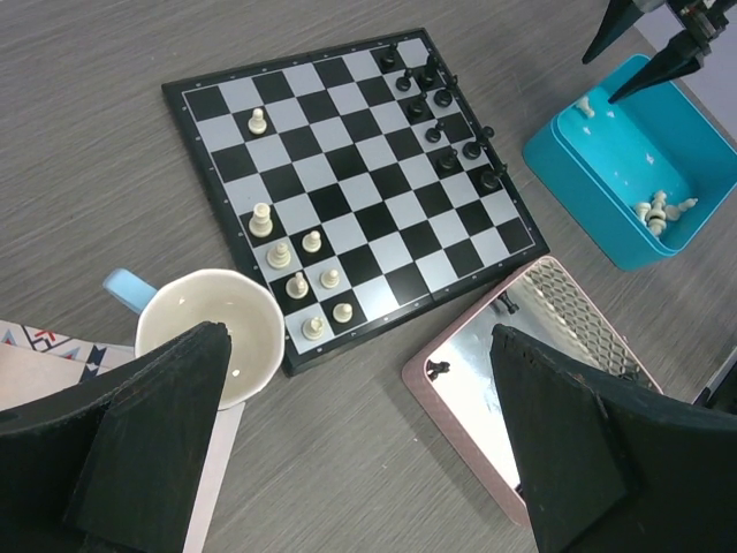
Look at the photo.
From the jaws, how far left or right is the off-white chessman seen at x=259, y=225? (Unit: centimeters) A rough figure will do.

left by 9 cm

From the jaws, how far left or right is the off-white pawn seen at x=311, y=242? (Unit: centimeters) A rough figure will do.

left by 4 cm

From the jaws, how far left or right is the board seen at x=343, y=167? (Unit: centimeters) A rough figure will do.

left by 2 cm

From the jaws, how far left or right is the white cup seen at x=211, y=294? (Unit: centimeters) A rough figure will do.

left by 9 cm

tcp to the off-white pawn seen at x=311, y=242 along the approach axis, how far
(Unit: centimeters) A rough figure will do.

19 cm

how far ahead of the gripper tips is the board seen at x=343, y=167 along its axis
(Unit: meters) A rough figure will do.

0.27 m

